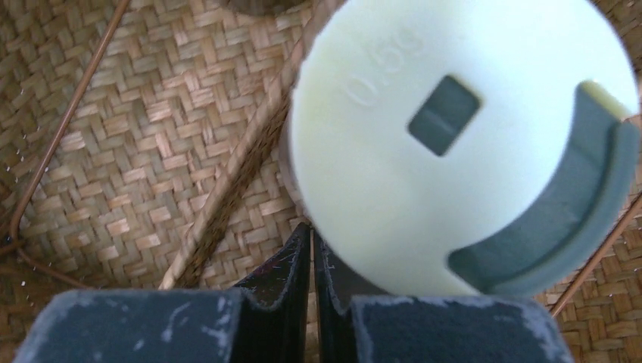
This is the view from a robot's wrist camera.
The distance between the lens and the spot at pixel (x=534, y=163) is 3.0 in.
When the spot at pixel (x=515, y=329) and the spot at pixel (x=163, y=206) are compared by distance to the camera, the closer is the spot at pixel (x=515, y=329).
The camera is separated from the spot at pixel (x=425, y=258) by 3.0 in.
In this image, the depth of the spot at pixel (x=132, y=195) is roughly 6.0 in.
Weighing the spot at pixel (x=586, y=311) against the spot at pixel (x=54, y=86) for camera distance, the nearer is the spot at pixel (x=54, y=86).
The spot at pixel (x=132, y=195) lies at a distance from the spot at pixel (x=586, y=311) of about 9.1 in.
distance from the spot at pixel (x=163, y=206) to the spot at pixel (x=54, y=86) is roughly 2.6 in
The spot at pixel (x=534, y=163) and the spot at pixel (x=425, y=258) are 1.3 in apart.
